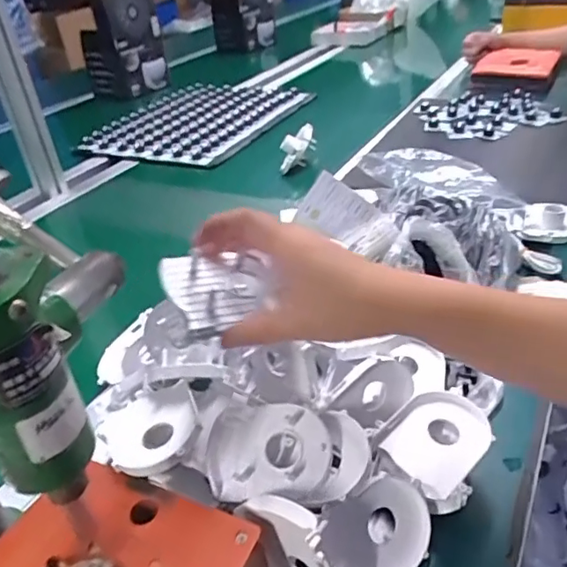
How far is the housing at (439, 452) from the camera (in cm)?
41.7
